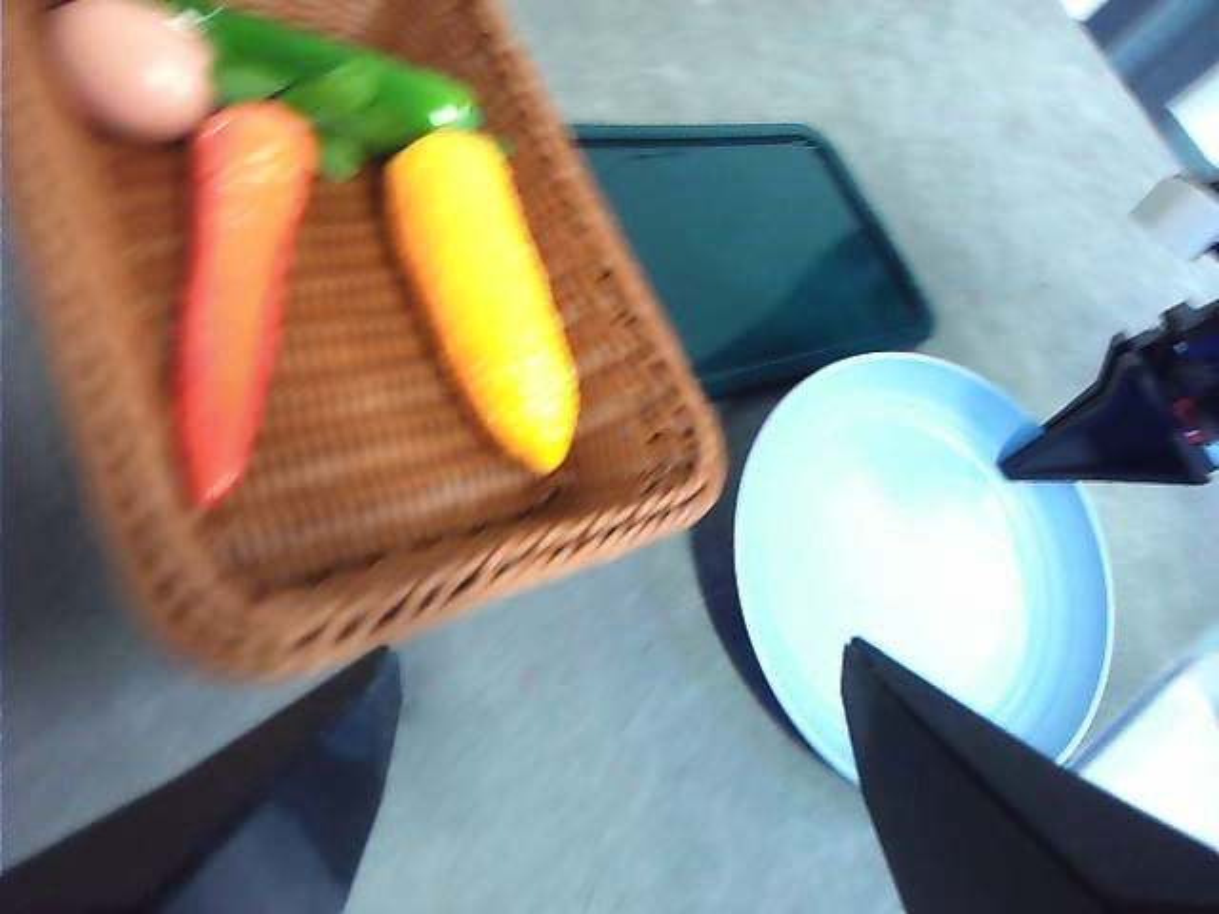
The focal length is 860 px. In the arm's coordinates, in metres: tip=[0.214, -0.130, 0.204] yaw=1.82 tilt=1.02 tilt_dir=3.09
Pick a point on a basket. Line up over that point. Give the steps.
Basket: at (648, 408)
Spot straight below the gripper: (365, 874)
Offset right in the image: about 0.070 m
Offset up in the image: about 0.158 m
Image right, in the arm's axes = (cos(yaw), sin(yaw)) = (cos(1.82), sin(1.82)) = (-0.247, 0.969)
Image up, in the arm's axes = (-sin(yaw), cos(yaw)) = (-0.969, -0.247)
Move = offset right * image right + offset up * image up = 0.070 * (-0.247, 0.969) + 0.158 * (-0.969, -0.247) = (-0.170, 0.029) m
Goal = tip + move = (0.214, -0.130) + (-0.170, 0.029) = (0.044, -0.101) m
Length of the move = sqrt((-0.170)^2 + 0.029^2) = 0.172 m
Lined up already (within 0.02 m)? 0.172 >= 0.02, so no
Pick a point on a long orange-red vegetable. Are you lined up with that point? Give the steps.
Long orange-red vegetable: at (233, 284)
Spot straight below the gripper: (365, 874)
Offset right in the image: about -0.080 m
Offset up in the image: about 0.163 m
Image right, in the arm's axes = (cos(yaw), sin(yaw)) = (cos(1.82), sin(1.82)) = (-0.247, 0.969)
Image up, in the arm's axes = (-sin(yaw), cos(yaw)) = (-0.969, -0.247)
Move = offset right * image right + offset up * image up = -0.080 * (-0.247, 0.969) + 0.163 * (-0.969, -0.247) = (-0.138, -0.118) m
Goal = tip + move = (0.214, -0.130) + (-0.138, -0.118) = (0.076, -0.248) m
Length of the move = sqrt((-0.138)^2 + (-0.118)^2) = 0.182 m
Lined up (within 0.02 m)? 0.182 >= 0.02, so no
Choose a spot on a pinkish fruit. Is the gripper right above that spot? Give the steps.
Pinkish fruit: at (130, 65)
Spot straight below the gripper: (365, 874)
Offset right in the image: about -0.130 m
Offset up in the image: about 0.233 m
Image right, in the arm's axes = (cos(yaw), sin(yaw)) = (cos(1.82), sin(1.82)) = (-0.247, 0.969)
Image up, in the arm's axes = (-sin(yaw), cos(yaw)) = (-0.969, -0.247)
Move = offset right * image right + offset up * image up = -0.130 * (-0.247, 0.969) + 0.233 * (-0.969, -0.247) = (-0.194, -0.184) m
Goal = tip + move = (0.214, -0.130) + (-0.194, -0.184) = (0.020, -0.314) m
Length of the move = sqrt((-0.194)^2 + (-0.184)^2) = 0.267 m
Lined up (within 0.02 m)? 0.267 >= 0.02, so no
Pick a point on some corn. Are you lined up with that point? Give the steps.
Corn: at (484, 298)
Spot straight below the gripper: (365, 874)
Offset right in the image: about 0.002 m
Offset up in the image: about 0.184 m
Image right, in the arm's axes = (cos(yaw), sin(yaw)) = (cos(1.82), sin(1.82)) = (-0.247, 0.969)
Image up, in the arm's axes = (-sin(yaw), cos(yaw)) = (-0.969, -0.247)
Move = offset right * image right + offset up * image up = 0.002 * (-0.247, 0.969) + 0.184 * (-0.969, -0.247) = (-0.179, -0.044) m
Goal = tip + move = (0.214, -0.130) + (-0.179, -0.044) = (0.035, -0.174) m
Length of the move = sqrt((-0.179)^2 + (-0.044)^2) = 0.184 m
Lined up (within 0.02 m)? 0.184 >= 0.02, so no
